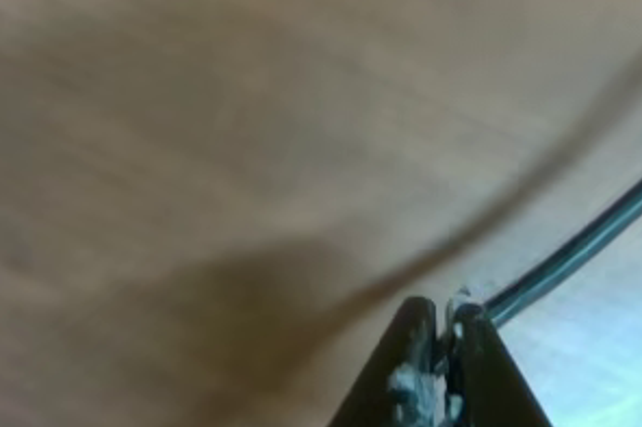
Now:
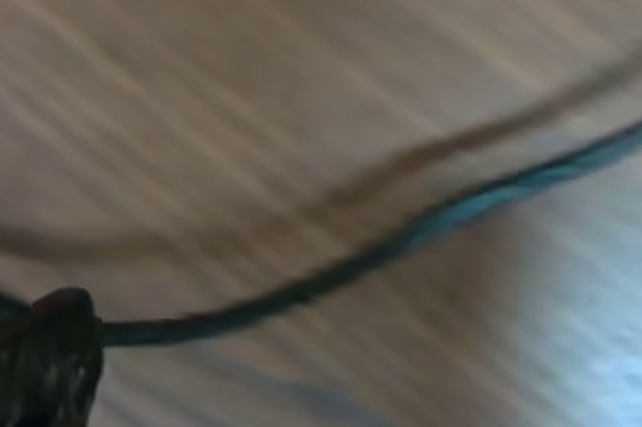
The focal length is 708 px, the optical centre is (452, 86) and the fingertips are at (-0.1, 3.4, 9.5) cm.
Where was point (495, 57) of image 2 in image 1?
[435, 165]
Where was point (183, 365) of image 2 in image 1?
out of view
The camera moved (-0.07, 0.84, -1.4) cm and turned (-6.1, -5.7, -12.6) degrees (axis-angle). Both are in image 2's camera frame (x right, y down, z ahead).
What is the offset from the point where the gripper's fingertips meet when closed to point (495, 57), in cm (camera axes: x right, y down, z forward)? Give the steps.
Match in image 1: (435, 165)
Lens distortion: small
Corrected for the turn = (435, 165) rotated by (6.1, 5.7, 12.6) degrees = (496, 92)
Parallax in y = 92 - 57 = 35 px
Pixels from centre = 92 - 86 = 6 px
Depth = (focal length × move down - pixels from centre × move ahead) / parallax = (708 × 0.84 - 6 × (-1.4)) / 35 = (594.72 - (-8.4)) / 35 = 603.12 / 35 = 17.2 cm
Right of the camera = (x - centre x) × depth / focal length = (495 - 452) × 17.2 / 708 = 1.0 cm
Down from the camera = (y - centre y) × depth / focal length = (57 - 86) × 17.2 / 708 = -0.7 cm
Offset = (right, down, depth) - fingertips = (1.0, -0.7, 17.2) - (-0.1, 3.4, 9.5) = (1.1, -4.1, 7.7) cm
Between the fingers? no
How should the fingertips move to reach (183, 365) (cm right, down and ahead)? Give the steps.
Match in image 1: out of view, so can't triangulate
Depth by eye ≈ 14.6 cm
Right of the camera = (x - centre x) × depth / focal length = (183 - 452) × 14.6 / 708 = -5.5 cm
Down from the camera = (y - centre y) × depth / focal length = (365 - 86) × 14.6 / 708 = 5.8 cm
Offset = (right, down, depth) - fingertips = (-5.5, 5.8, 14.6) - (-0.1, 3.4, 9.5) = (-5.4, 2.4, 5.1) cm
Between the fingers? no
